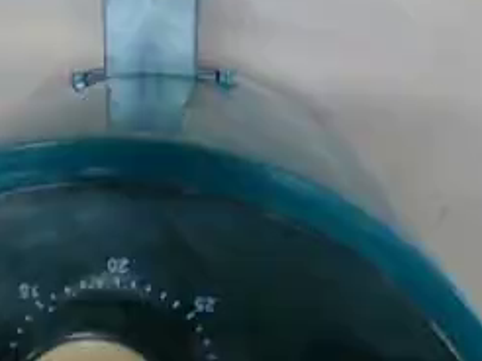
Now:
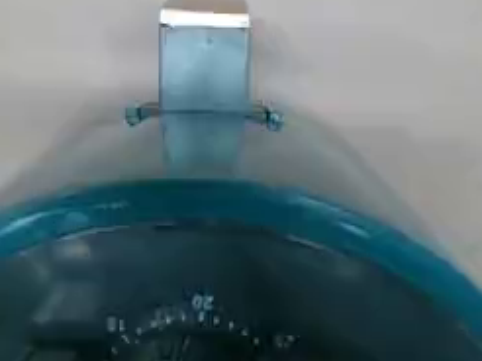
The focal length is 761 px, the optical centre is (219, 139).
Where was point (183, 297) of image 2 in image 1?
[101, 262]
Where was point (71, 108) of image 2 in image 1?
[29, 83]
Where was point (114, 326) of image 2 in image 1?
[27, 293]
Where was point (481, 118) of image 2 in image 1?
[450, 80]
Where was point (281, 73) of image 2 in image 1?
[243, 41]
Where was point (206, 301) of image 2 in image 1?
[121, 264]
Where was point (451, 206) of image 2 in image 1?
[422, 172]
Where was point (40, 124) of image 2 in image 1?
out of view
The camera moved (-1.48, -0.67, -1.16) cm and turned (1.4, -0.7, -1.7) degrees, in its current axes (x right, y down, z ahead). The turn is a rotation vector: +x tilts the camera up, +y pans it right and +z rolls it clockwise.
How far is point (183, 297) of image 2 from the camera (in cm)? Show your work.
Same point in image 1: (101, 262)
Lens distortion: small
Corrected for the turn = (101, 262) rotated by (-1.4, 0.7, 1.7) degrees = (106, 277)
Disparity in x = 106 - 183 = -77 px
Pixels from centre = 106 - 219 = -113 px
Depth = (focal length * move right - pixels from centre * move ahead) / disparity = (761 * (-1.48) - (-113) * (-1.16)) / (-77) = (-1126.28 - 131.08) / (-77) = -1257.36 / (-77) = 16.3 cm
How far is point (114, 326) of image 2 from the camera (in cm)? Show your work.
Same point in image 1: (27, 293)
Lens distortion: small
Corrected for the turn = (27, 293) rotated by (-1.4, 0.7, 1.7) degrees = (31, 306)
Disparity in x = 31 - 114 = -83 px
Pixels from centre = 31 - 219 = -188 px
Depth = (focal length * move right - pixels from centre * move ahead) / disparity = (761 * (-1.48) - (-188) * (-1.16)) / (-83) = (-1126.28 - 218.08) / (-83) = -1344.36 / (-83) = 16.2 cm
